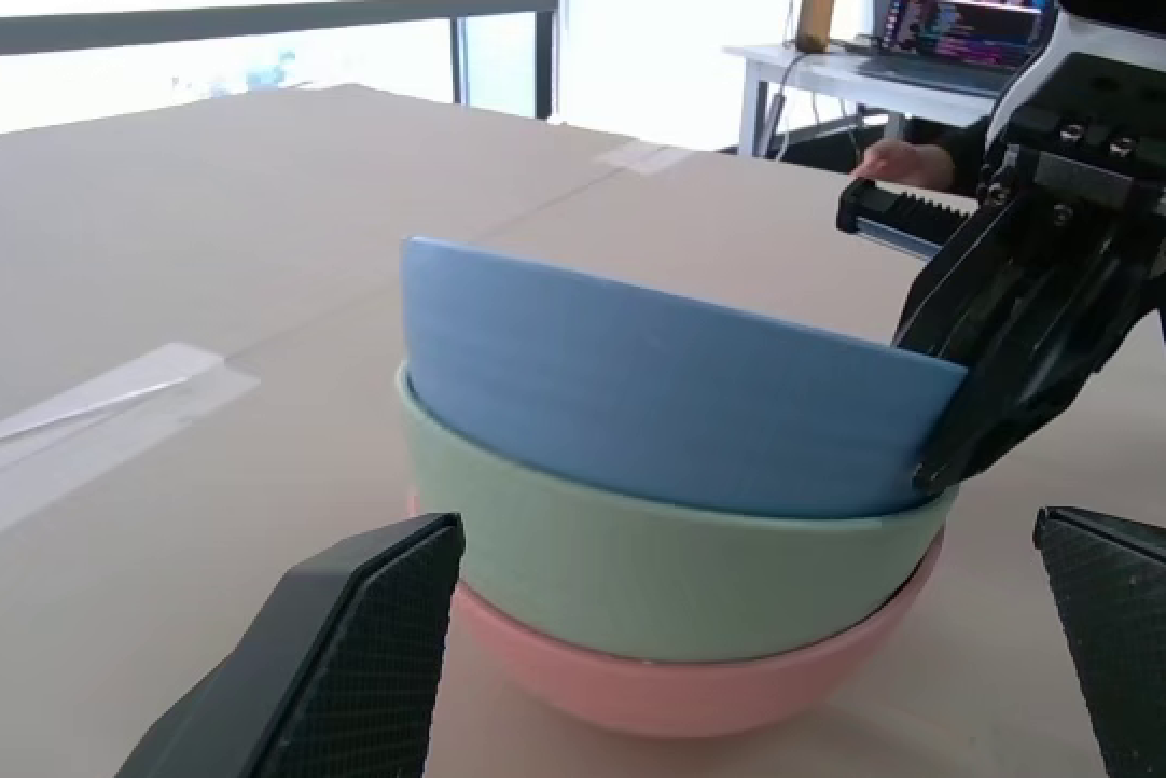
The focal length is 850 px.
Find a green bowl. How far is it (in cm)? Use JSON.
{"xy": [615, 574], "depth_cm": 16.5}
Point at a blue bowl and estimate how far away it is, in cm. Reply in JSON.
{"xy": [604, 384], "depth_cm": 14.8}
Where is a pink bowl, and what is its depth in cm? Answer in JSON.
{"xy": [658, 699], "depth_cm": 18.1}
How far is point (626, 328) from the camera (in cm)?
14.3
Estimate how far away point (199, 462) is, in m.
0.32
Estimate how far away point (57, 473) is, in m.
0.31
